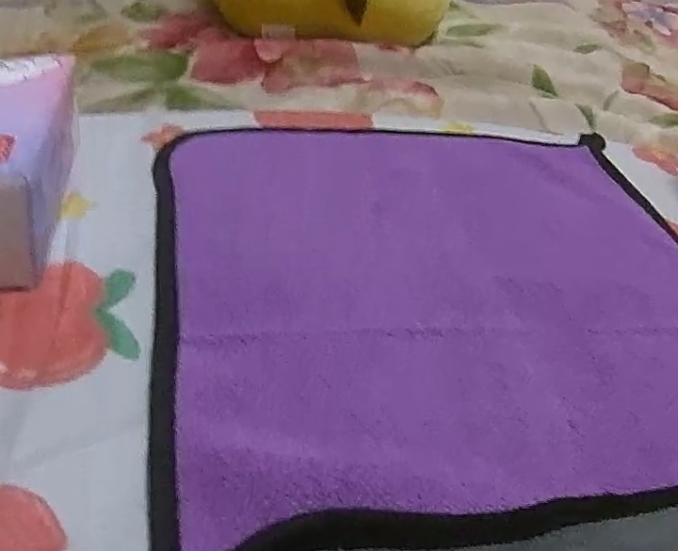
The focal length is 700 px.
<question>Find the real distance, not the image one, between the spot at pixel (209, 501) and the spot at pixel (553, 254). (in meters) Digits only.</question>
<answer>0.224</answer>
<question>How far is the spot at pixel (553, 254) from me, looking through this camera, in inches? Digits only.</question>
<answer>13.6</answer>
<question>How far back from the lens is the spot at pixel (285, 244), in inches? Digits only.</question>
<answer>12.5</answer>
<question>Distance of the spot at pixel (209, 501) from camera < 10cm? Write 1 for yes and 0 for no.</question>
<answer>0</answer>
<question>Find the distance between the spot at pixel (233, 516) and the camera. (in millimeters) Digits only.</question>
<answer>192</answer>
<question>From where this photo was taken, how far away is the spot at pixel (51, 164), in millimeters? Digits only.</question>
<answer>300</answer>
